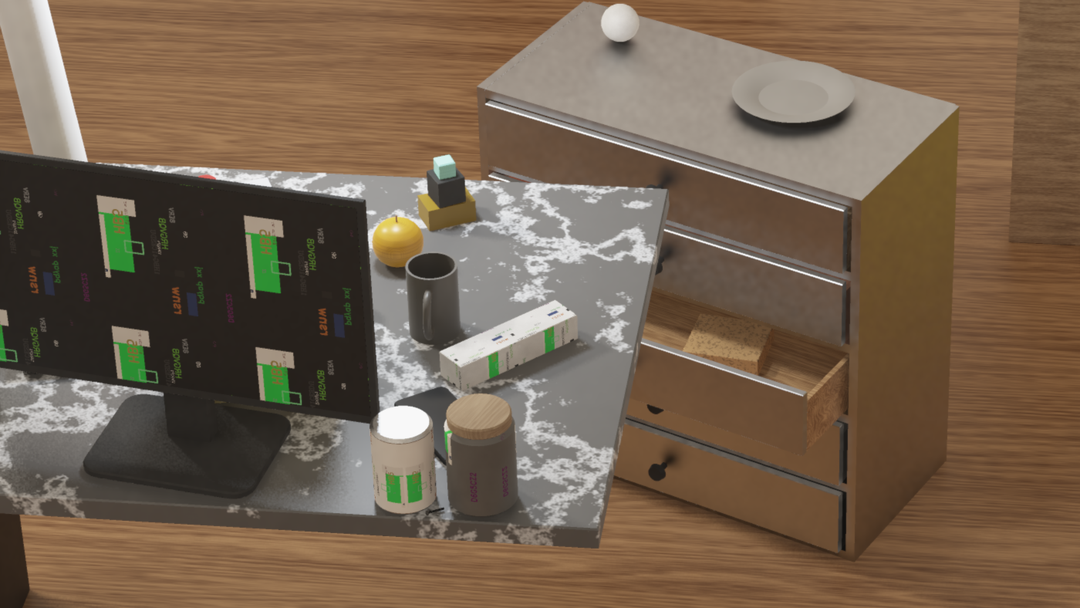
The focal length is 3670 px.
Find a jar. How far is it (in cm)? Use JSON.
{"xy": [480, 455], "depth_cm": 426.5}
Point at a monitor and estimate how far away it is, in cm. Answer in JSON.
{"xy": [187, 312], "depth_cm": 433.5}
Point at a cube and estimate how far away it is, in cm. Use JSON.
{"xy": [446, 189], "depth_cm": 482.6}
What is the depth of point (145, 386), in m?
4.418
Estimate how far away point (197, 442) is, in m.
4.450
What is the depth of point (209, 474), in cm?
439.3
